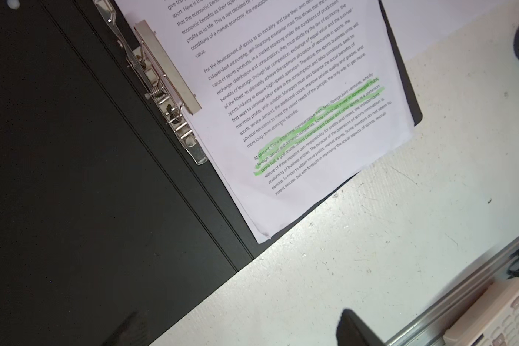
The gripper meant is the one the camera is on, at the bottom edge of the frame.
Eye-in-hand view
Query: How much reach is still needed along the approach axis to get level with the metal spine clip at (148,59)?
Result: approximately 156 millimetres
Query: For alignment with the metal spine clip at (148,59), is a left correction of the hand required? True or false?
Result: true
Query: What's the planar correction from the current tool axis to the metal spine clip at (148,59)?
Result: left by 67 millimetres; up by 84 millimetres
